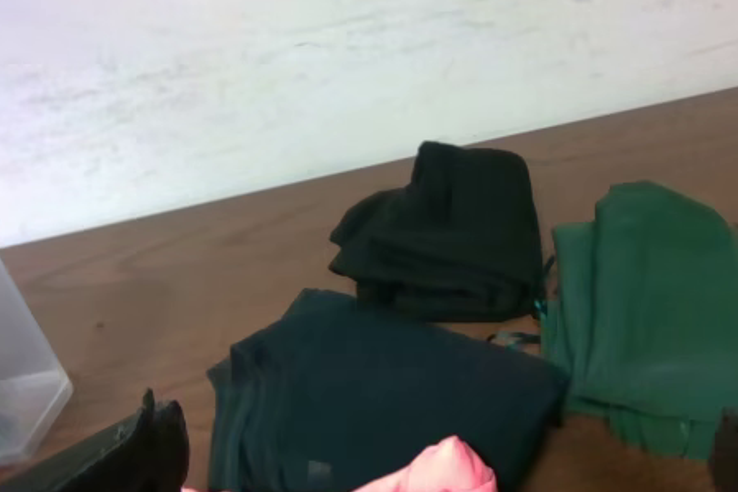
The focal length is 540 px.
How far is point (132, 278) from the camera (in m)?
0.494
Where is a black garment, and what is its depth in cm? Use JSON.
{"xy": [439, 255], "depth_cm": 34.4}
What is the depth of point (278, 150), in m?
0.601
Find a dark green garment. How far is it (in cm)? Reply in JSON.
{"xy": [679, 336], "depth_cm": 26.2}
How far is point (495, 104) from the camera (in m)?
0.614
